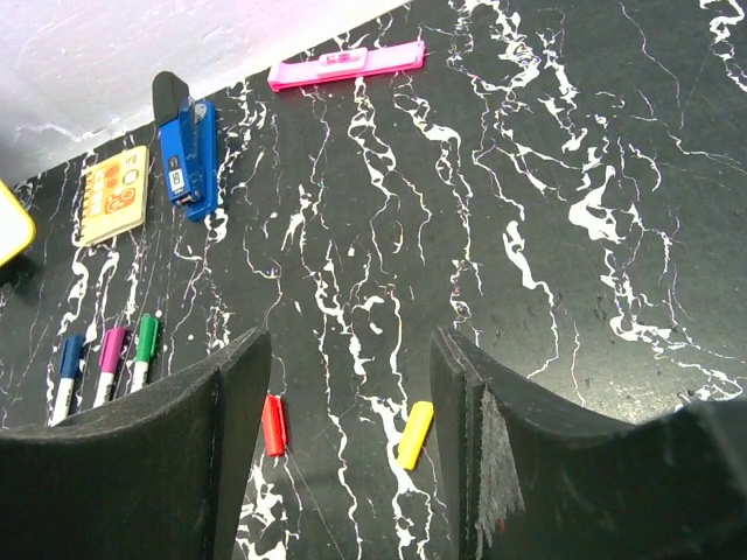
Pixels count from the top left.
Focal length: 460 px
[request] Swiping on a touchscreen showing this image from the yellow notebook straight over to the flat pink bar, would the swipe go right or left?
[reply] right
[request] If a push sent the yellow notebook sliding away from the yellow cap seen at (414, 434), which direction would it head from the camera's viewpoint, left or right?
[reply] left
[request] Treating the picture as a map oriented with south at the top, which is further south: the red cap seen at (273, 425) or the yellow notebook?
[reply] the yellow notebook
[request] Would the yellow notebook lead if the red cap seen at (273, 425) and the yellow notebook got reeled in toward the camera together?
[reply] no
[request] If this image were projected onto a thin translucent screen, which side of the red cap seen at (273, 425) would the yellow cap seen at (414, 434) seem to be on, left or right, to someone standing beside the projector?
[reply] right
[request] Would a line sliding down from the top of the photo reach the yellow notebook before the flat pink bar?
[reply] no
